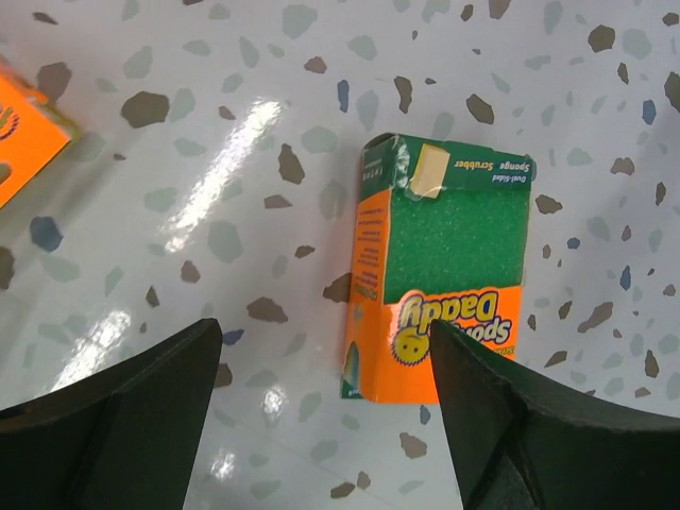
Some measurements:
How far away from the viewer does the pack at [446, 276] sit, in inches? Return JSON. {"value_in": 7.2}
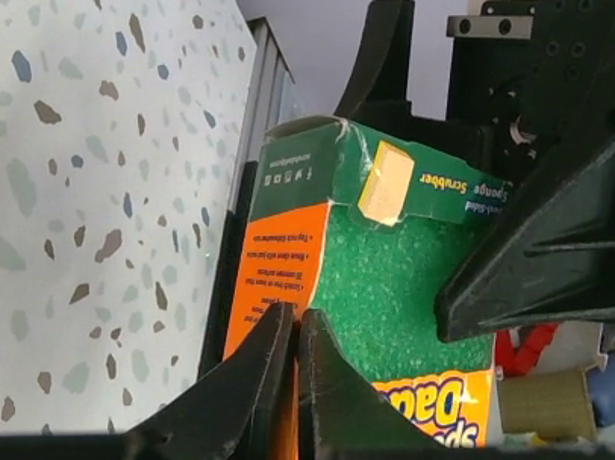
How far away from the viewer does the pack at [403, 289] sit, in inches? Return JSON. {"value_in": 6.0}
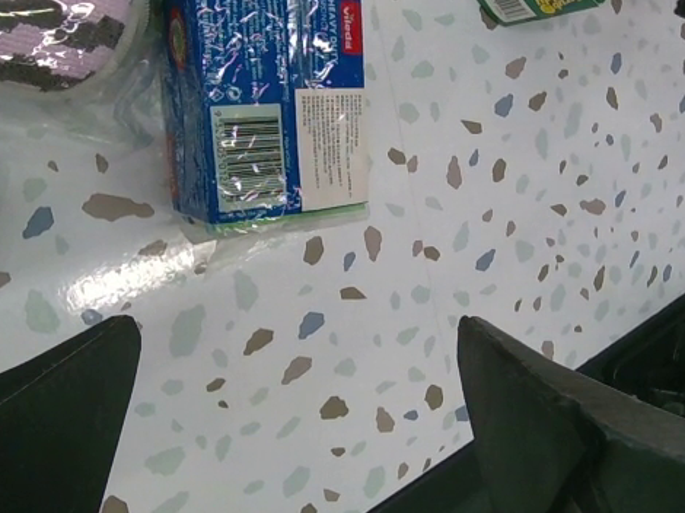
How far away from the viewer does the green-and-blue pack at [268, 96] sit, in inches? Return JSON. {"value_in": 8.5}
